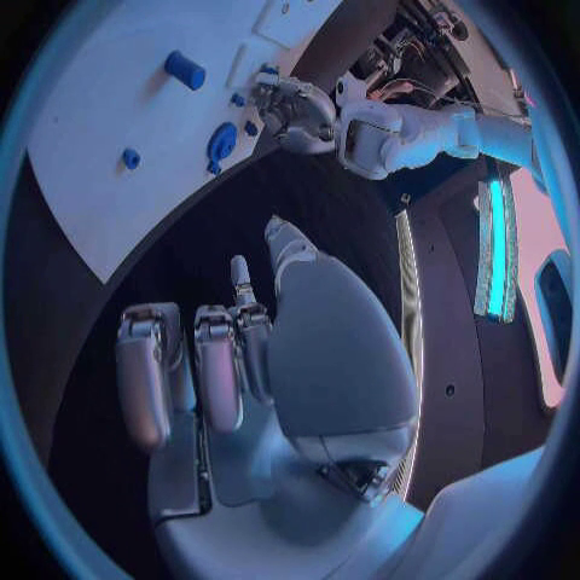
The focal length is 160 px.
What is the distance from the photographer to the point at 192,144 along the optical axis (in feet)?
0.561

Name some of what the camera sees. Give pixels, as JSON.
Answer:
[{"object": "bare palm", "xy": [290, 351]}]

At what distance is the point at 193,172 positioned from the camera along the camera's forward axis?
0.219 metres

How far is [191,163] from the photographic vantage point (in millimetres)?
199

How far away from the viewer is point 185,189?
0.228m

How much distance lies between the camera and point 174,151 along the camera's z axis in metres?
0.150

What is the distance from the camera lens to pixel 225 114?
0.594ft
